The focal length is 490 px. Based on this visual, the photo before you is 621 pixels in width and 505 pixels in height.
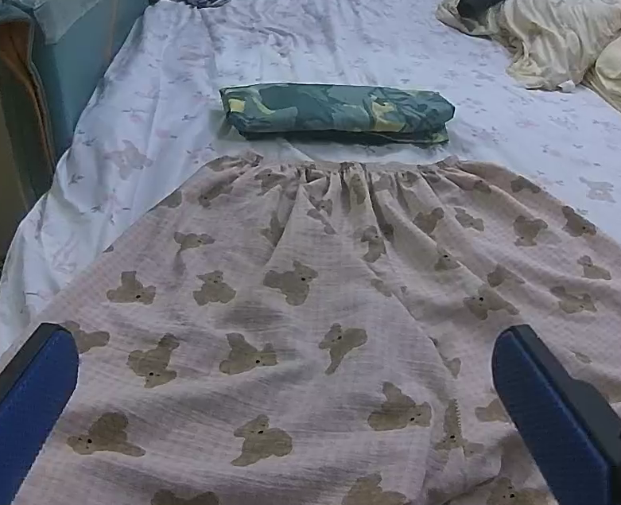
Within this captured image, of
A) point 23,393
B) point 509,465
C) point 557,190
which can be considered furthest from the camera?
point 557,190

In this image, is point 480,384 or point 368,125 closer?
point 480,384

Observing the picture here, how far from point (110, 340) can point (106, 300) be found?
0.04 metres

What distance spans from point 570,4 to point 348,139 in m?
0.77

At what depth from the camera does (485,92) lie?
0.80 meters

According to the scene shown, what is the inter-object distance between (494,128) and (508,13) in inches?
24.56

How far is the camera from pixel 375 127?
0.61 metres

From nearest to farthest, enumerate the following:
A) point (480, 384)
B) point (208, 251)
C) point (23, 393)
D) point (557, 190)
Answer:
point (23, 393), point (480, 384), point (208, 251), point (557, 190)

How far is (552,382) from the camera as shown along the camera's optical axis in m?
0.09

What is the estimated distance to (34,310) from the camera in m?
0.34

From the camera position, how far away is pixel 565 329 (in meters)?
0.39

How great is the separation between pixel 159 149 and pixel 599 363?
0.53m

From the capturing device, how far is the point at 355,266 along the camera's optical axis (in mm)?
423

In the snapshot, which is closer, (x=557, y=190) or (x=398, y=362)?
(x=398, y=362)

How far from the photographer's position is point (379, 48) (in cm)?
96.7

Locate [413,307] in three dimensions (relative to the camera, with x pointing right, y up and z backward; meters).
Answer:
(0.088, -0.048, -0.410)

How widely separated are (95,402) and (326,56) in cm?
79.9

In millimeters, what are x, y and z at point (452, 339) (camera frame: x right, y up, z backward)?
(115, -72, -385)

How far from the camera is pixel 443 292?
0.41 metres

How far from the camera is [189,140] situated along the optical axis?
591 millimetres

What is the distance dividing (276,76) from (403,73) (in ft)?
0.77

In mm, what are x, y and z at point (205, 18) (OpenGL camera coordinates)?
(-262, 583, -1110)

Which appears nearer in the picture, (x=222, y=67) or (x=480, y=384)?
(x=480, y=384)
